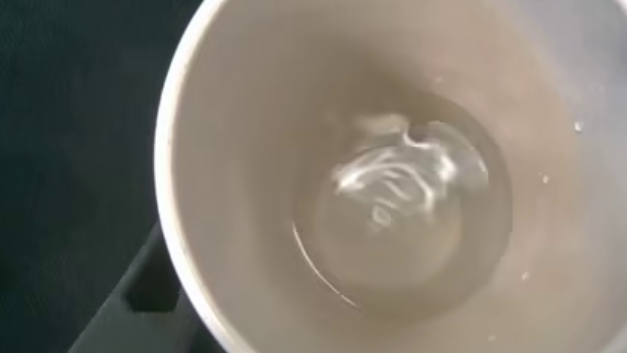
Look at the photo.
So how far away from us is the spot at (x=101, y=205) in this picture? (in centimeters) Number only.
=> 18.6
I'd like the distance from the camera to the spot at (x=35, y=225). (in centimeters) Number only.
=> 18.9
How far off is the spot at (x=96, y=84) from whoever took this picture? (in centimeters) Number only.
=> 19.5
